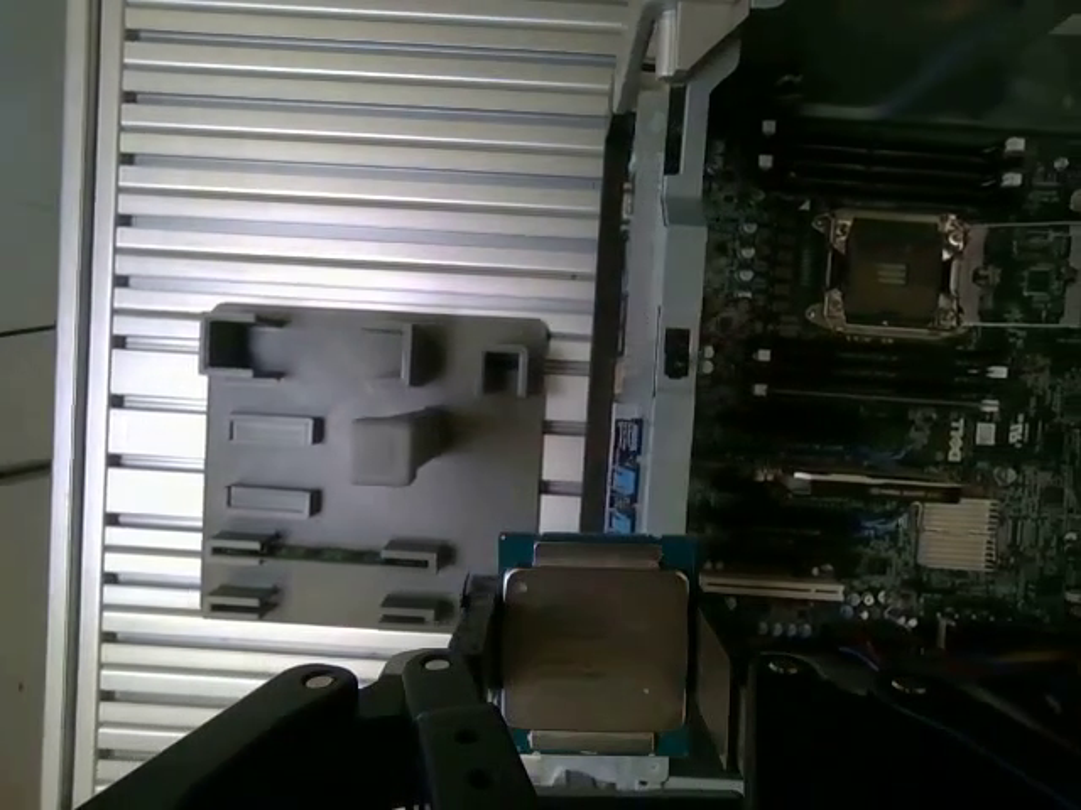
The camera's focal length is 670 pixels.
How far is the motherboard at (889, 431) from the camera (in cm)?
41.3
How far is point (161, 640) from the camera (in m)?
0.45
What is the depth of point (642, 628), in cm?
15.4
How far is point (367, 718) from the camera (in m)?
0.10
